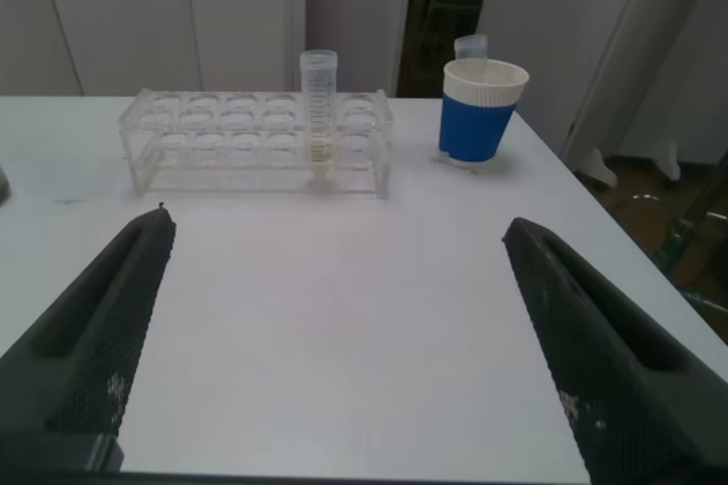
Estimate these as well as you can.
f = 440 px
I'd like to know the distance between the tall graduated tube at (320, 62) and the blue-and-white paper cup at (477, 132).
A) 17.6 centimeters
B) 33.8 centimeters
A
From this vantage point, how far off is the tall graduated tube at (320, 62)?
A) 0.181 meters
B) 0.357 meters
B
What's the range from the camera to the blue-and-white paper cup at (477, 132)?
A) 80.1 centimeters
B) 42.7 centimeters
B
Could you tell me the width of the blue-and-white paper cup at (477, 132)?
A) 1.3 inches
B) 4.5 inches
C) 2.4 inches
C
